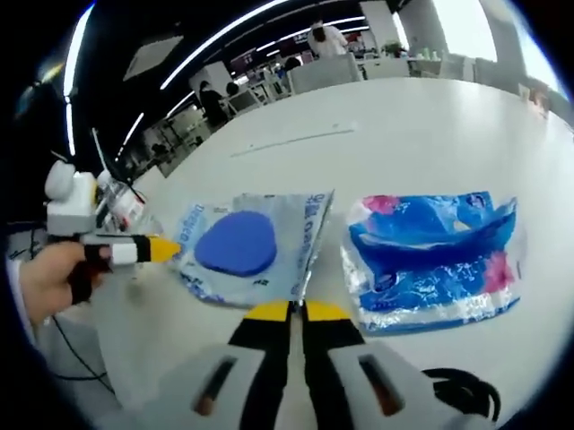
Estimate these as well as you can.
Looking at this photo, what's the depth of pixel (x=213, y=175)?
Pixel (x=213, y=175) has a depth from the camera of 38.7 centimetres.
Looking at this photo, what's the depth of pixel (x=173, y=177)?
Pixel (x=173, y=177) has a depth from the camera of 59.1 centimetres.
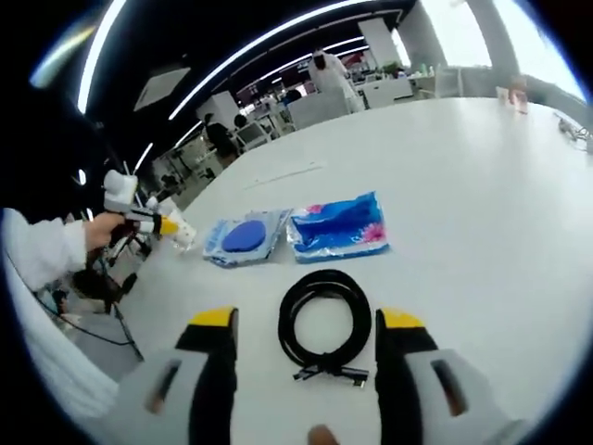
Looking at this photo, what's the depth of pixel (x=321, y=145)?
Pixel (x=321, y=145) has a depth from the camera of 62.8 centimetres.
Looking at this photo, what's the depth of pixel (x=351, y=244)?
Pixel (x=351, y=244) has a depth from the camera of 24.3 centimetres.
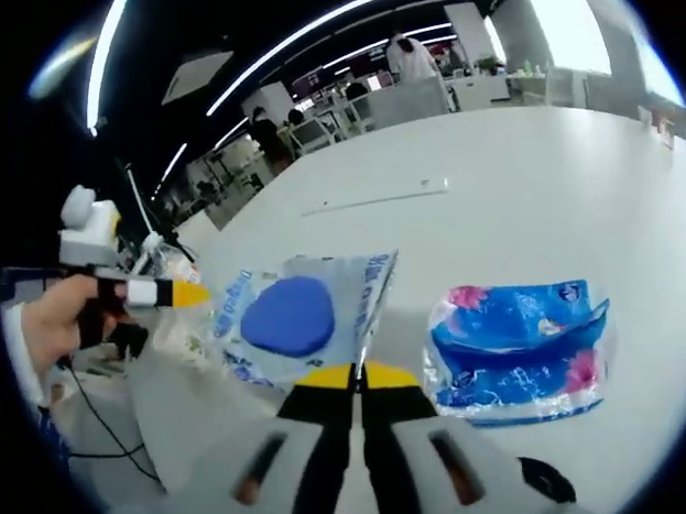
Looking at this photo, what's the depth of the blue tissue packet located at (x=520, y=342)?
The blue tissue packet located at (x=520, y=342) has a depth from the camera of 10.3 centimetres.
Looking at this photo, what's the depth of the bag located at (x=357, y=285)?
The bag located at (x=357, y=285) has a depth from the camera of 15.4 centimetres.
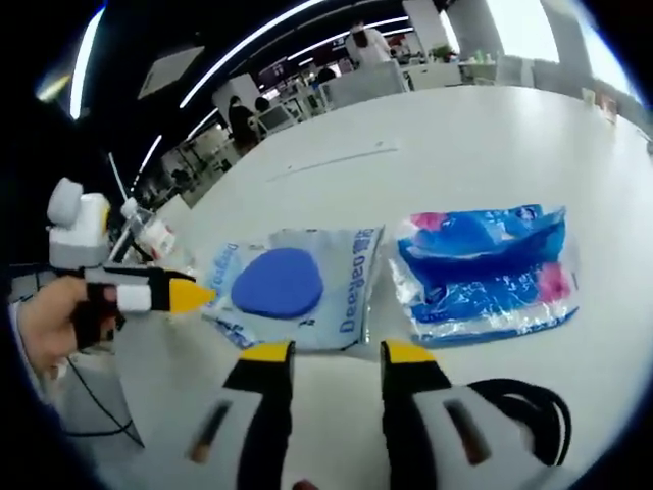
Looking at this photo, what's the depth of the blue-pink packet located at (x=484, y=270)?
The blue-pink packet located at (x=484, y=270) has a depth from the camera of 11.3 centimetres.
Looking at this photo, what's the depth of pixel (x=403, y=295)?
Pixel (x=403, y=295) has a depth from the camera of 12.5 centimetres.
